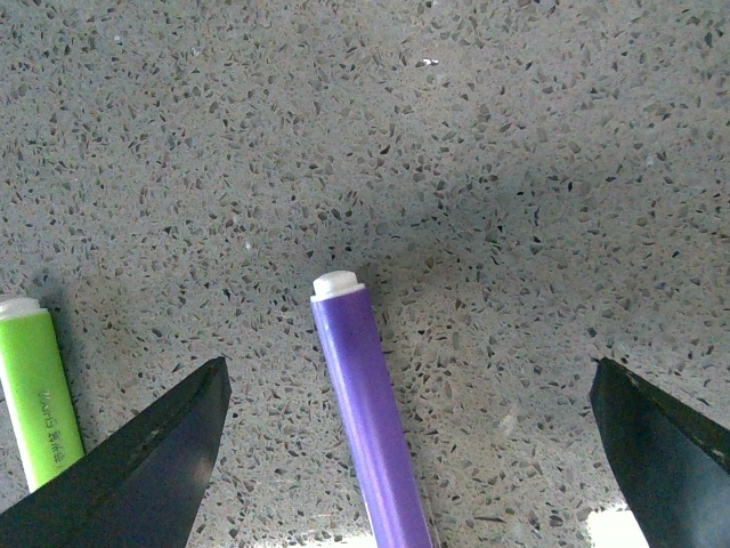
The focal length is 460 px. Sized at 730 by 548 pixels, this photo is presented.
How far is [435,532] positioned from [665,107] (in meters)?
0.126

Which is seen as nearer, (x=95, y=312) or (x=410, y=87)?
(x=410, y=87)

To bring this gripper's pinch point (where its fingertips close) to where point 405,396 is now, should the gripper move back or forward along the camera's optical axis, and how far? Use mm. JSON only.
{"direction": "forward", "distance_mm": 24}

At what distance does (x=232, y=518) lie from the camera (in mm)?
138

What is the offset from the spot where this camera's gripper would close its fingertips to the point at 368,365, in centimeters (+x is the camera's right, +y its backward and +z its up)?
(-0.8, -1.8, -0.1)

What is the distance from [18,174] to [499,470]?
17.1 centimetres

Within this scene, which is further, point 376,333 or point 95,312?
point 95,312

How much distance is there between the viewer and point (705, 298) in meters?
0.111

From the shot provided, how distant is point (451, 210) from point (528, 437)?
0.064 meters

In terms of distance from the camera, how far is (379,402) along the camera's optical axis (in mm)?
120

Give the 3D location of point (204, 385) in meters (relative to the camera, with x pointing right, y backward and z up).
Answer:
(-0.031, -0.087, -0.020)

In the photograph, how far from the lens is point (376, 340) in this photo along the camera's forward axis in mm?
120

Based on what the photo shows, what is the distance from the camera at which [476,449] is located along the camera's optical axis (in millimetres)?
123

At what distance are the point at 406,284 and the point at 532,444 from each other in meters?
0.054

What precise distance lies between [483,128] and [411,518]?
105 millimetres

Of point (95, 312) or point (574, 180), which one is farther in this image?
point (95, 312)

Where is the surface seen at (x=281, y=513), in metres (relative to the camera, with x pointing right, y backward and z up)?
(-0.025, -0.135, -0.069)

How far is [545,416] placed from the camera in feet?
0.391

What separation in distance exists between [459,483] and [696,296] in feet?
0.254

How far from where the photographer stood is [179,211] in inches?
5.30

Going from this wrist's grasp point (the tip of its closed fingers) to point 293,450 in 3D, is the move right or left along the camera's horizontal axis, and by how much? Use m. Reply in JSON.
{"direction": "left", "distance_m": 0.030}

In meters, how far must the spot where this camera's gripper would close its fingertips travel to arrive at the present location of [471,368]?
0.029

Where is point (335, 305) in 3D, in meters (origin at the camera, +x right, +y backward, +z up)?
(-0.007, -0.116, -0.006)

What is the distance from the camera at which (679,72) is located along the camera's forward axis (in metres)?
0.109

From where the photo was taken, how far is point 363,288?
0.119 metres
